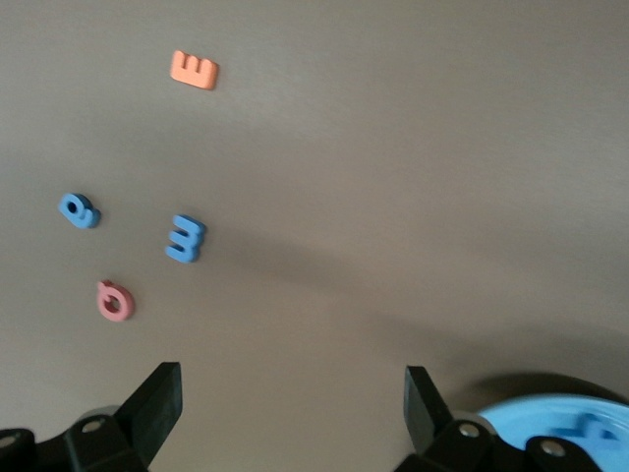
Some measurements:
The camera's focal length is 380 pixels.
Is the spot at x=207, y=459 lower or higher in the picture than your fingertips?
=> The spot at x=207, y=459 is lower in the picture.
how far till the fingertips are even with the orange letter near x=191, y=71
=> About 12.9 centimetres.
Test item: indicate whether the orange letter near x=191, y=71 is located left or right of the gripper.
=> I'm going with left.
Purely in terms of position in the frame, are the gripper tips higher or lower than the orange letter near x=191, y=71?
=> The gripper tips are lower in the frame.
